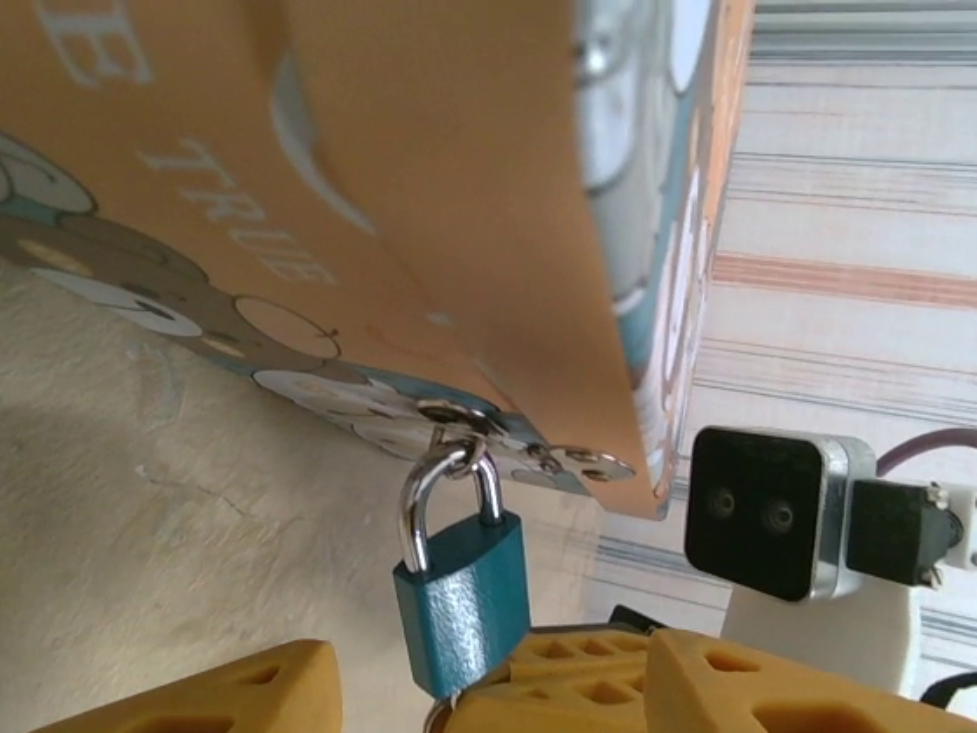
toward the picture box at [367, 195], the camera-relative depth direction for the padlock at [462, 604]: closer
In this shot, the vertical image direction of the padlock at [462, 604] with respect to the small metal hasp at [474, 422] is down.
toward the picture box at [367, 195], the camera-relative depth direction for the small metal hasp at [474, 422]: closer
Vertical direction in the photo, the picture box at [367, 195] to the padlock at [462, 604]: down.
